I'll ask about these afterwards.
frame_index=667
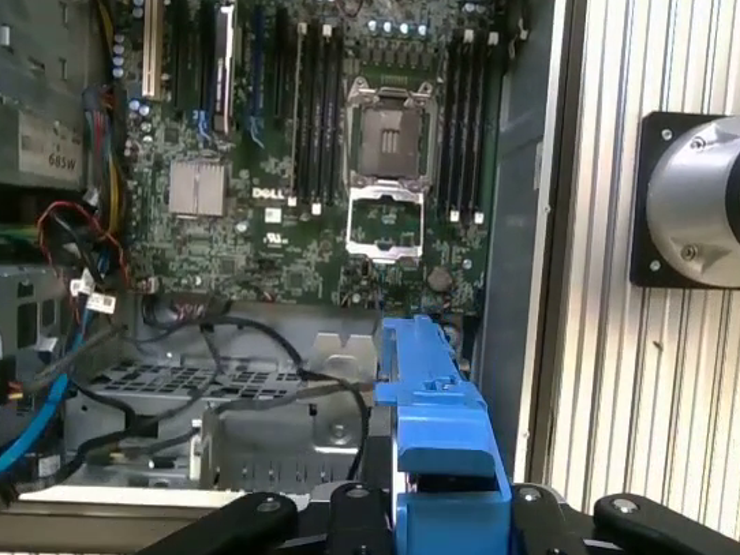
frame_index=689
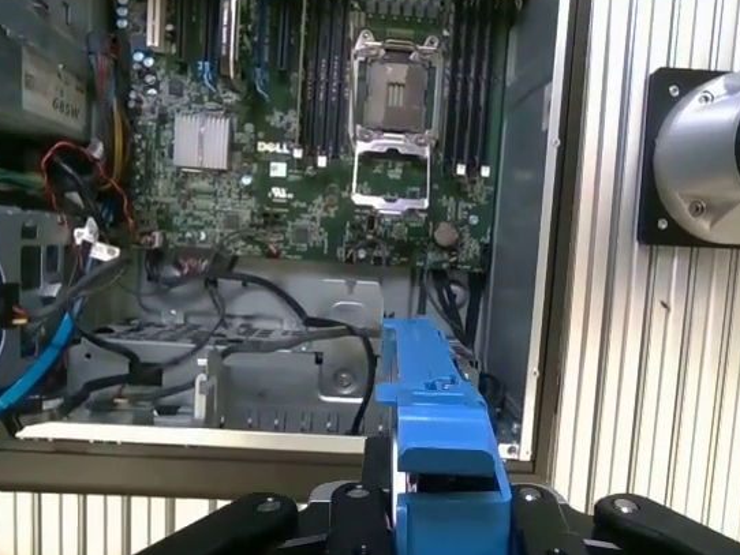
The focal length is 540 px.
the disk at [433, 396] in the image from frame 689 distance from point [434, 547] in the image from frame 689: 3.5 cm
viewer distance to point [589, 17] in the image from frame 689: 31.5 cm
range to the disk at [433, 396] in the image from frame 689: 12.7 cm
